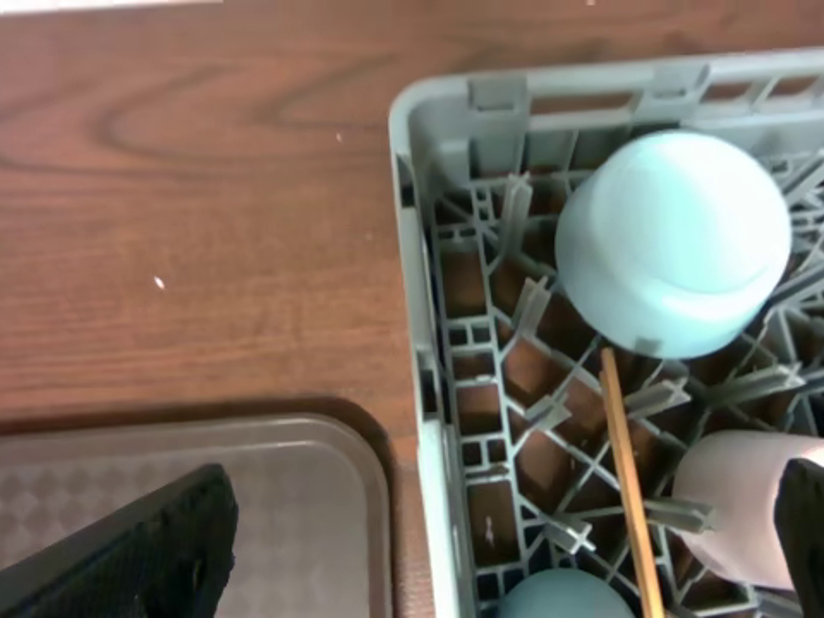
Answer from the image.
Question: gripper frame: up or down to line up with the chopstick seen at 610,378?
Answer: down

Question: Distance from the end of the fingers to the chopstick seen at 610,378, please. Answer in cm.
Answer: 21.9 cm

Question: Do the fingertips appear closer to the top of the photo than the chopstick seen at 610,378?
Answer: no

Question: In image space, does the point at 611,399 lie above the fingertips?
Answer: yes

